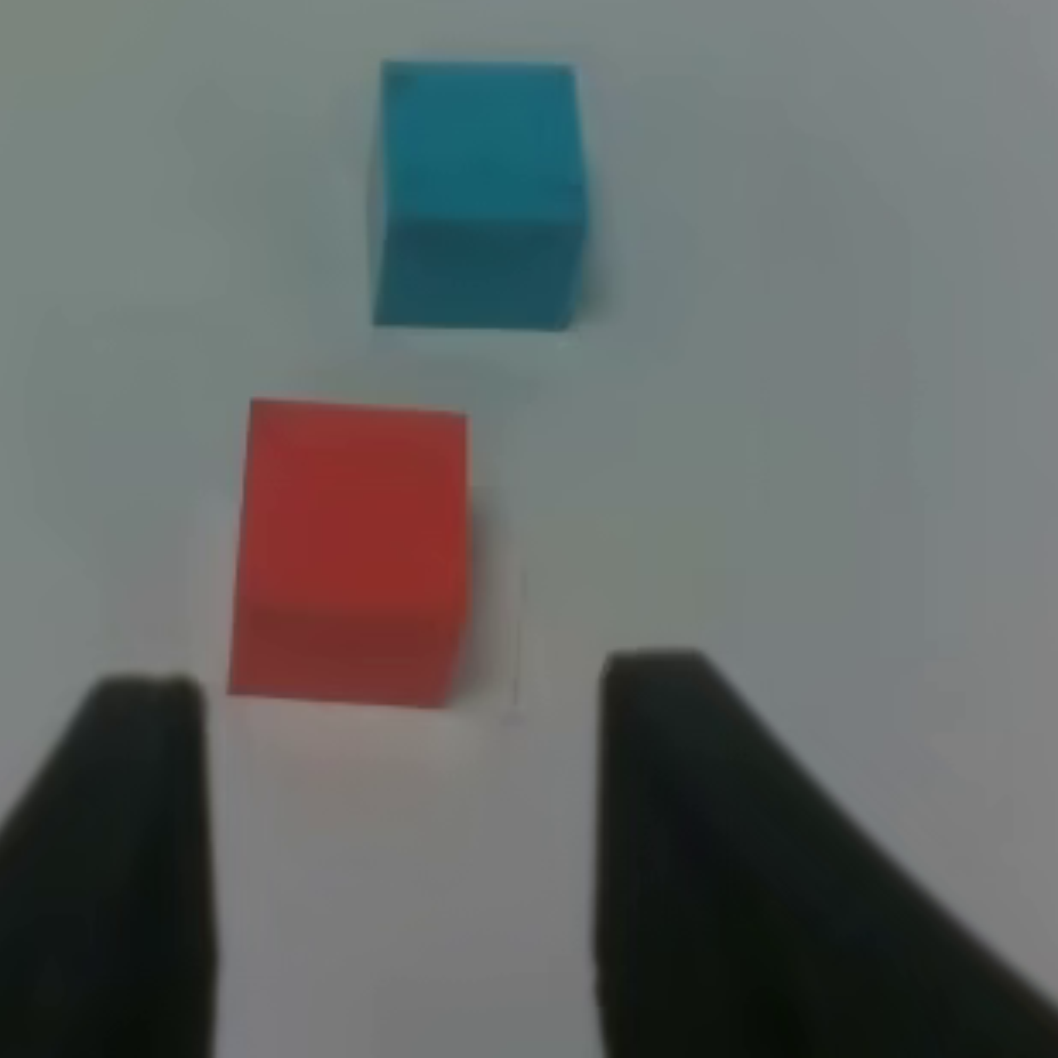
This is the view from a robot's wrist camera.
Q1. Determine whether the cyan-blue cube near 481,138 is narrower than 0.08 m.
A1. yes

Q2. Need to know the nearer one: the red cube near 350,597 or the cyan-blue cube near 481,138. Tell me briefly.
A2. The closer one is the red cube.

Q3. Looking at the red cube near 350,597, how wide is it? Measure in meters. Tell me briefly.
A3. Close to 0.039 m.

